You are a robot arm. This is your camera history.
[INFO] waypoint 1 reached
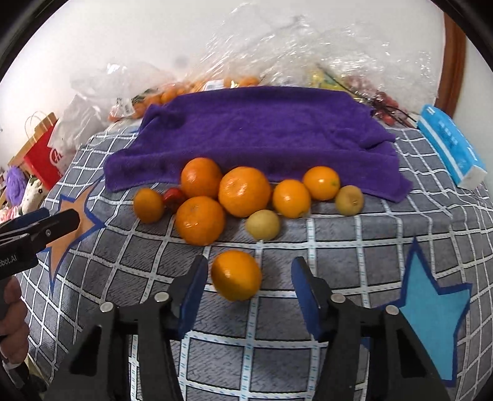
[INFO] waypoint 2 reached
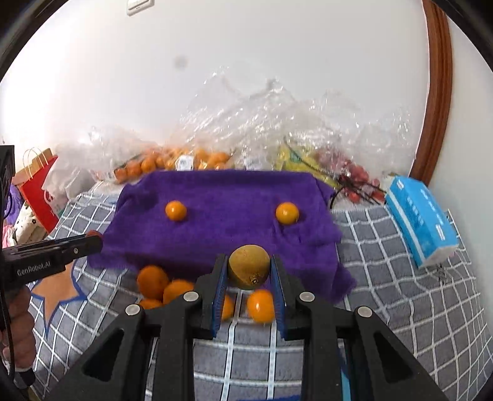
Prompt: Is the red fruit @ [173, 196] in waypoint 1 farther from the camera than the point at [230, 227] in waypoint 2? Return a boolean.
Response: false

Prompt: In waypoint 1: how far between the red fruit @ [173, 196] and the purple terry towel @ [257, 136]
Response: 14.0 centimetres

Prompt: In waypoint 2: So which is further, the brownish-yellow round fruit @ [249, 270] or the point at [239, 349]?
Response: the point at [239, 349]

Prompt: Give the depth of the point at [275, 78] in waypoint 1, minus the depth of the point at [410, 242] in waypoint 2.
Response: 10.9 centimetres

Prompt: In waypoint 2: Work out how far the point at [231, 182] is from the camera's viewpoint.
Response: 36.4 centimetres

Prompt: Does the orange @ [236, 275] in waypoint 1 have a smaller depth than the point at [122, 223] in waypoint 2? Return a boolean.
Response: true

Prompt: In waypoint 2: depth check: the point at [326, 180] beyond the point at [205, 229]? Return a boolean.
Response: true

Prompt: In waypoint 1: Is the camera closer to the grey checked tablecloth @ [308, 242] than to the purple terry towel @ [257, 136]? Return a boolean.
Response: true

